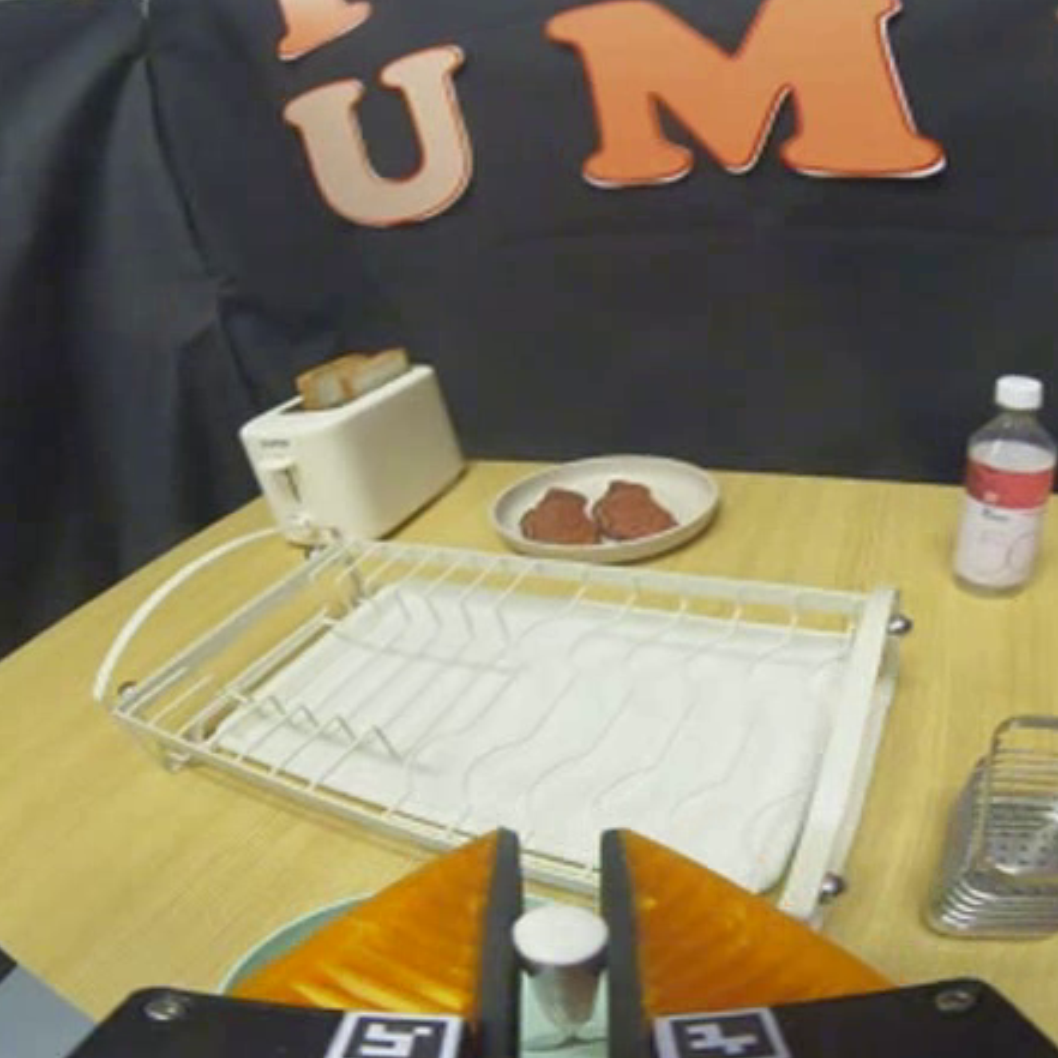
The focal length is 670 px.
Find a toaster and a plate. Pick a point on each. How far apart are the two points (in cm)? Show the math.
Toaster: at (361, 461), depth: about 67.8 cm
Plate: at (670, 478), depth: about 67.8 cm
Difference across the image: about 32.4 cm
Depth difference = 67.8 - 67.8 = 0.0 cm
Total distance = sqrt(difference across the image^2 + depth difference^2) = sqrt(32.4^2 + 0.0^2) = 32.4 cm
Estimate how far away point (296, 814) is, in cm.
39.6
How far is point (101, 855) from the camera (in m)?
0.37
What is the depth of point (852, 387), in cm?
60.6
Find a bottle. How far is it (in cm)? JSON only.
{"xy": [1011, 461], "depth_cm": 37.4}
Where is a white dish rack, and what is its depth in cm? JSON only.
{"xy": [447, 689], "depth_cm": 48.5}
